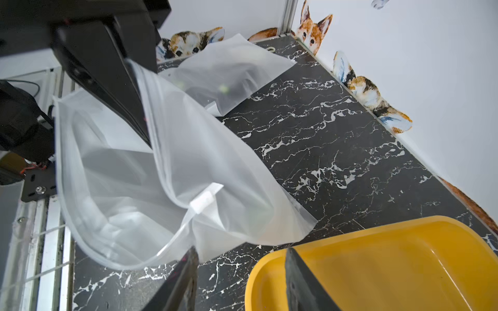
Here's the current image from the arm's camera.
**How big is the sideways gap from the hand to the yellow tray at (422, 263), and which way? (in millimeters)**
It's 301 millimeters right.

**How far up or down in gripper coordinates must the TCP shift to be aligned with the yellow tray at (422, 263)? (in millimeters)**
It's 190 millimeters down in the gripper's frame.

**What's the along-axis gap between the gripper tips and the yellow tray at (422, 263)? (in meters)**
It's 0.13 meters.

